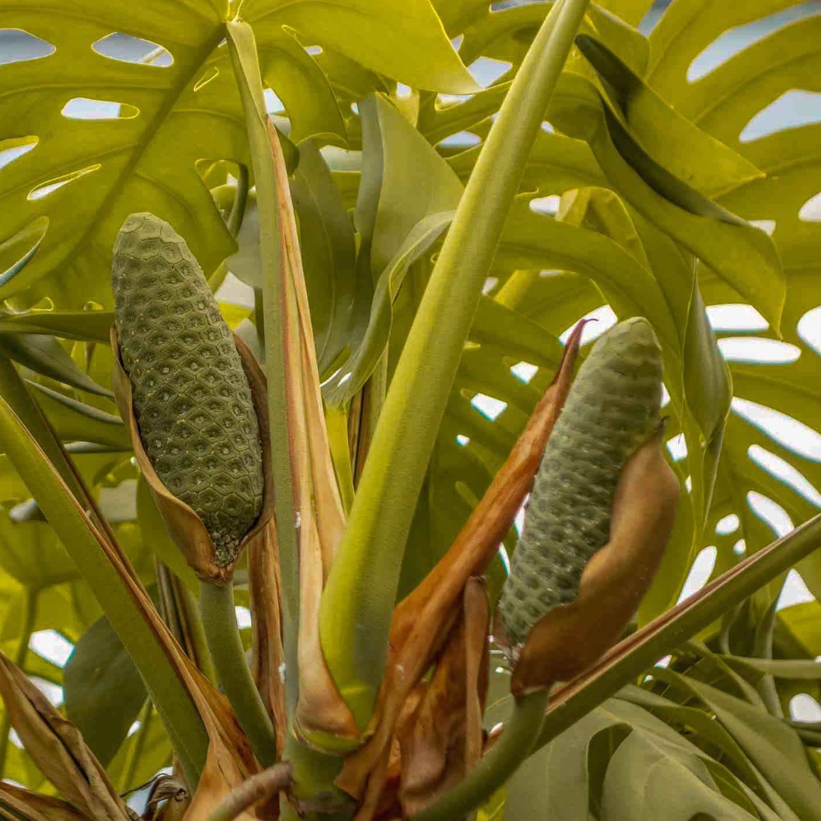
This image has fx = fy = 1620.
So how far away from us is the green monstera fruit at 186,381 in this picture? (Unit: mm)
904 mm

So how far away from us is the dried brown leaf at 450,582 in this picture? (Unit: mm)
850 mm

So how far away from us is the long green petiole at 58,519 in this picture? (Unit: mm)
931 mm

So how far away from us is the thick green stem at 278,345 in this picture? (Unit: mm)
906 mm

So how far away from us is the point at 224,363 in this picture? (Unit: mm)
918 mm

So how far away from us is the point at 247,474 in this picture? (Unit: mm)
910 mm

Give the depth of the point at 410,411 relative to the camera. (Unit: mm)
832 mm

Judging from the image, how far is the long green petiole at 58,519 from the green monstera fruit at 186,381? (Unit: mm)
112 mm

